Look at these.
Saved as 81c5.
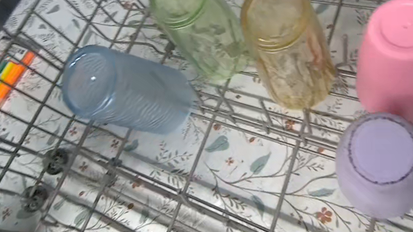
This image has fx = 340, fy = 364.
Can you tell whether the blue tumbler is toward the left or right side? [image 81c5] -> Left
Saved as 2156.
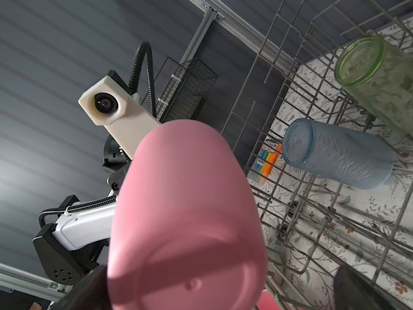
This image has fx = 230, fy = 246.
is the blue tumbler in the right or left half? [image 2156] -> Right
